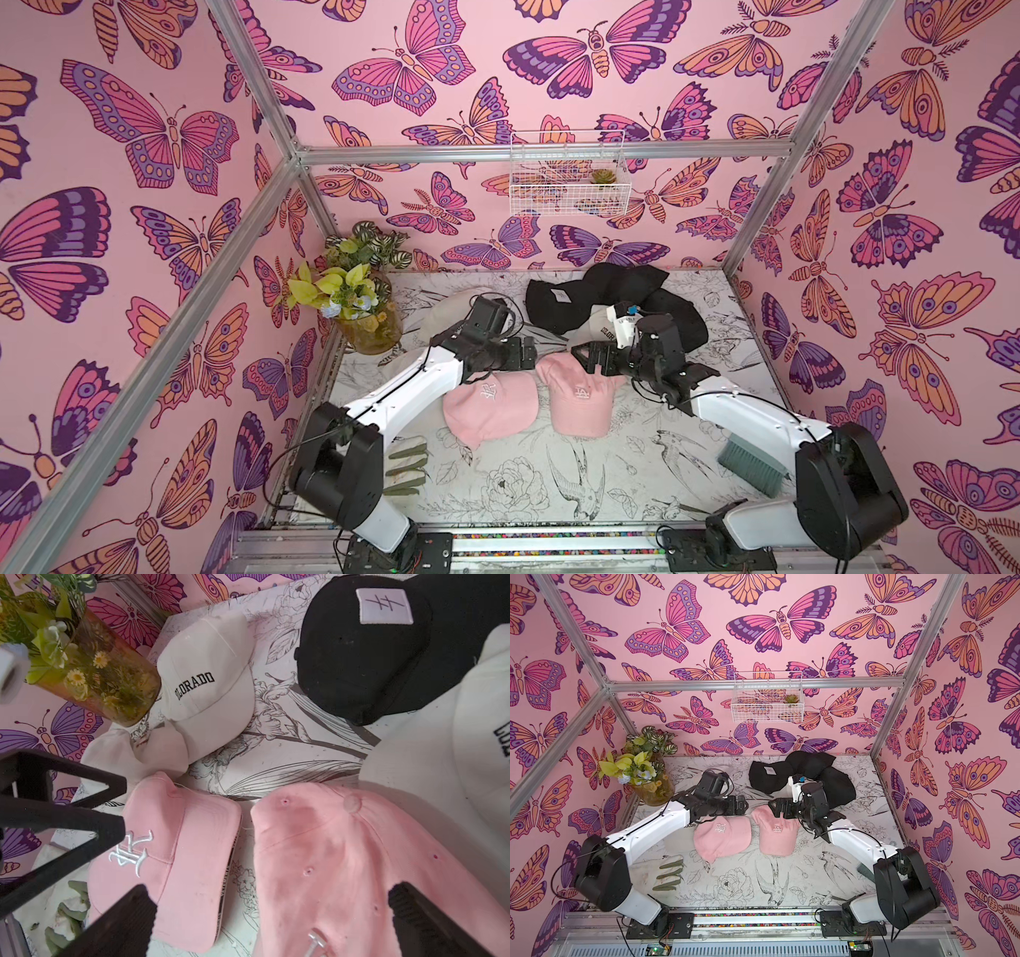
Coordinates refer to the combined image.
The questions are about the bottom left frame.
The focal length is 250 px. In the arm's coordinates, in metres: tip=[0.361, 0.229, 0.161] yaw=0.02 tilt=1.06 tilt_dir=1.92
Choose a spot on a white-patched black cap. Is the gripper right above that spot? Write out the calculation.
White-patched black cap: pixel (362, 653)
Spot straight below the gripper: (349, 902)
Gap right in the image ~ 0.047 m
Gap up in the image ~ 0.189 m
Image right, in the arm's axes = (cos(yaw), sin(yaw)) = (cos(0.02), sin(0.02)) = (1.000, 0.020)
Image up, in the arm's axes = (-sin(yaw), cos(yaw)) = (-0.020, 1.000)
Move = gap right * image right + gap up * image up = 0.047 * (1.000, 0.020) + 0.189 * (-0.020, 1.000) = (0.043, 0.190) m
Goal = tip + move = (0.361, 0.229) + (0.043, 0.190) = (0.404, 0.419) m
Length of the move = sqrt(0.043**2 + 0.190**2) = 0.195 m
Lined up (within 0.02 m)? 0.195 >= 0.02, so no
